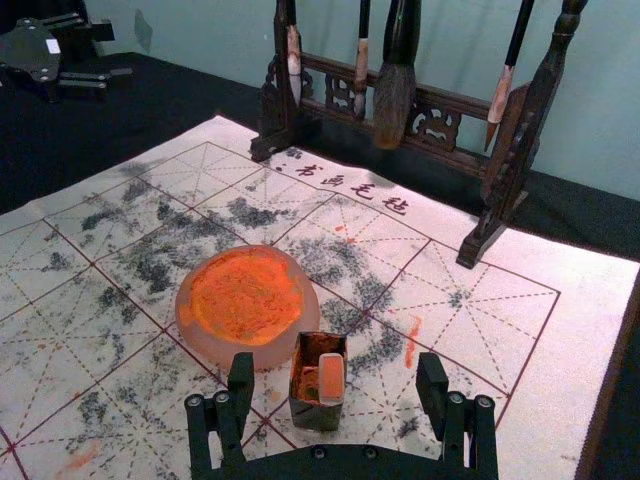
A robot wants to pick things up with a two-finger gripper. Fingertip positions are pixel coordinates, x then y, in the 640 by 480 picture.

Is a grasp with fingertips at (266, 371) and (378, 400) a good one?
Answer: Yes

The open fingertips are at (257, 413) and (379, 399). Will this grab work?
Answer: Yes

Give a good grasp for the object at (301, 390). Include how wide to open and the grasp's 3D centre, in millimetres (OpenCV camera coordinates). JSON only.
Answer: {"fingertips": [[273, 380], [367, 390]], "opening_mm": 49, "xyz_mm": [1, 74, 202]}

